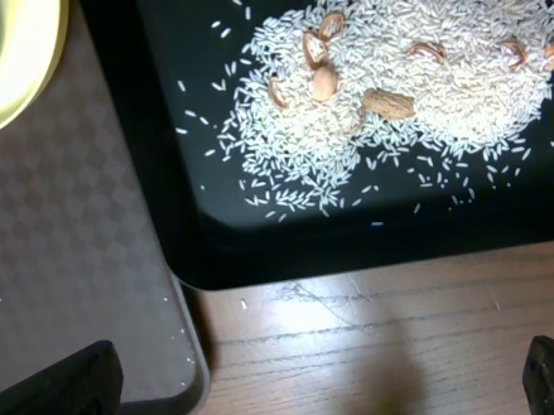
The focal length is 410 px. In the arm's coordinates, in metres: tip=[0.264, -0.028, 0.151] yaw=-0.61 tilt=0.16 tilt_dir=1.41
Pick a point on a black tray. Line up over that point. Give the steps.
Black tray: at (230, 247)
Going straight down, the gripper lands at: (334, 207)
Offset right in the image ~ -0.067 m
Offset up in the image ~ -0.028 m
Image right, in the arm's axes = (cos(yaw), sin(yaw)) = (cos(-0.61), sin(-0.61)) = (0.820, -0.573)
Image up, in the arm's axes = (-sin(yaw), cos(yaw)) = (0.573, 0.820)
Move = offset right * image right + offset up * image up = -0.067 * (0.820, -0.573) + (-0.028) * (0.573, 0.820) = (-0.071, 0.015) m
New position = tip + move = (0.264, -0.028) + (-0.071, 0.015) = (0.193, -0.013) m
Distance to move = sqrt((-0.071)**2 + 0.015**2) = 0.073 m
Lined up already (within 0.02 m)? 0.073 >= 0.02, so no
